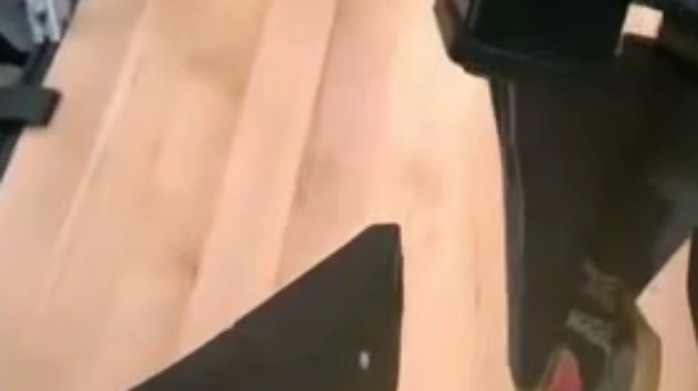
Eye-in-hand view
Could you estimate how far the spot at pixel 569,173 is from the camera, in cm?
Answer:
I'd say 13.7 centimeters.
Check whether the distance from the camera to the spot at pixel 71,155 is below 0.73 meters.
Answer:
Yep
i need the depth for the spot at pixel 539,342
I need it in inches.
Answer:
About 6.0 inches.
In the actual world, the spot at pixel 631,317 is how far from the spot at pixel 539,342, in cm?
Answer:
Around 1.8 centimeters.
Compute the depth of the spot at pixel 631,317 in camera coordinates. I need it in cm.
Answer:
14.8 centimeters from the camera.
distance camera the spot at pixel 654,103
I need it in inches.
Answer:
It's 5.4 inches away.
